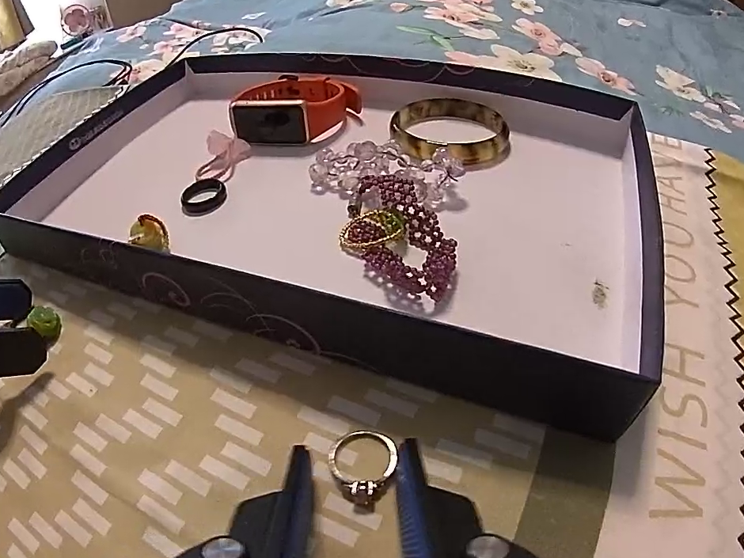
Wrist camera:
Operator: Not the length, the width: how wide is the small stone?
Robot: Around 2.0 cm.
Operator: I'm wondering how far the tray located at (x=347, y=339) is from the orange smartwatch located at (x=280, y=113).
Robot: Around 14.8 cm.
